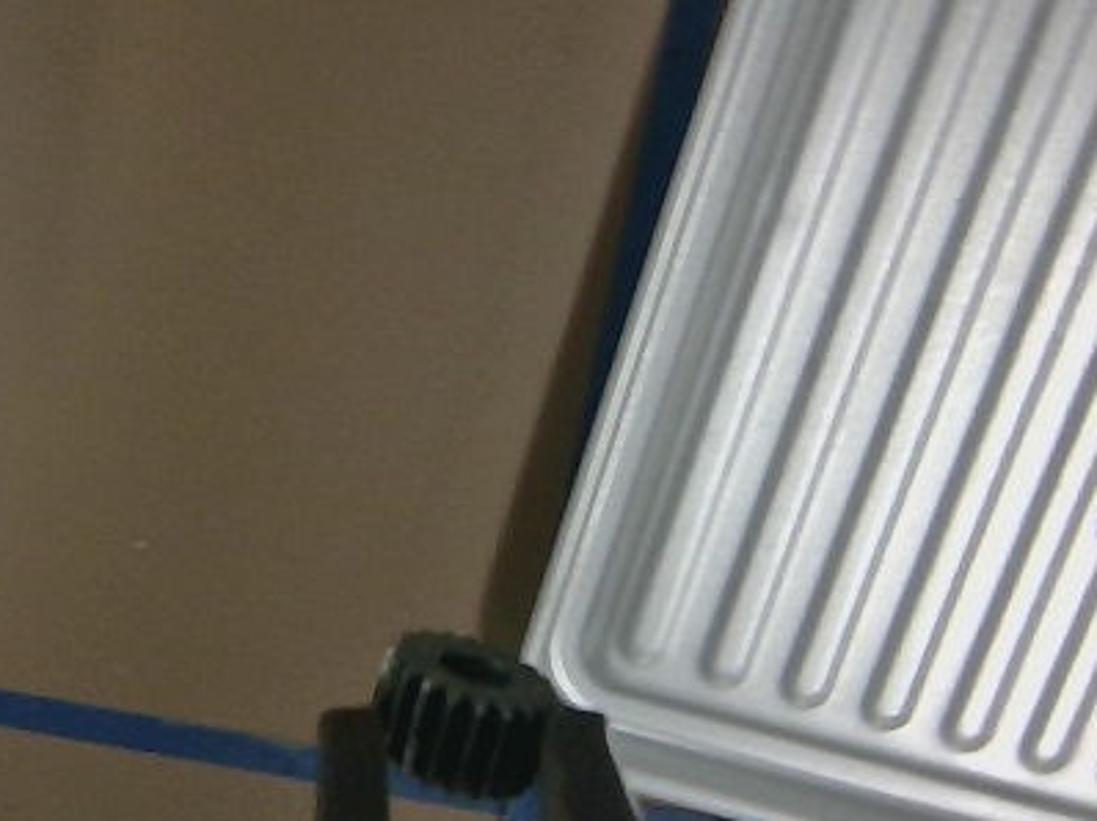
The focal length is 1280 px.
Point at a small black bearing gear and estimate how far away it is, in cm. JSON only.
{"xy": [467, 717], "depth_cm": 14.7}
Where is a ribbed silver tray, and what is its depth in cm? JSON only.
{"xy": [913, 359], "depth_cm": 28.1}
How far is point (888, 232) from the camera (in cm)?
27.5
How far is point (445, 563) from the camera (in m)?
0.297
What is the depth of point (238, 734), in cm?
30.9
